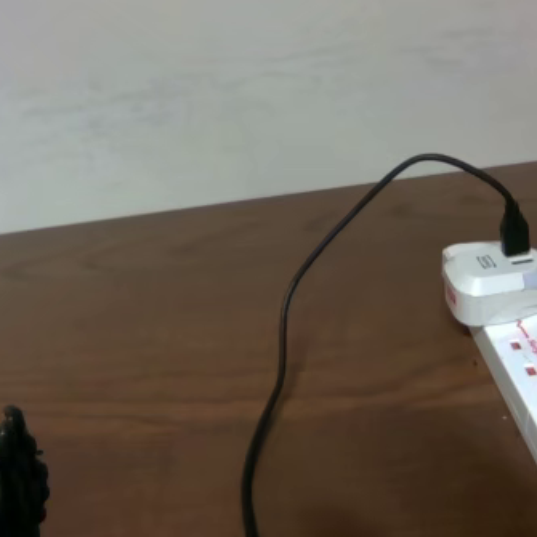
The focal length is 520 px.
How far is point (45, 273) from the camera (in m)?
0.552
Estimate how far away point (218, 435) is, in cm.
32.4
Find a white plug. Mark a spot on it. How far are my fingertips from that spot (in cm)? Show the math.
Where the fingertips would meet: at (277, 451), depth ≈ 9.5 cm
White plug: at (502, 287), depth ≈ 32.0 cm
Ahead = object depth - fingertip depth = 32.0 - 9.5 = 22.5 cm
Right of the fingertips ≈ 13.8 cm
Down from the fingertips ≈ -1.8 cm
Total distance = sqrt(ahead^2 + right^2 + down^2) = sqrt(22.5^2 + 13.8^2 + (-1.8)^2) = 26.5 cm
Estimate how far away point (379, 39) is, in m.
0.532
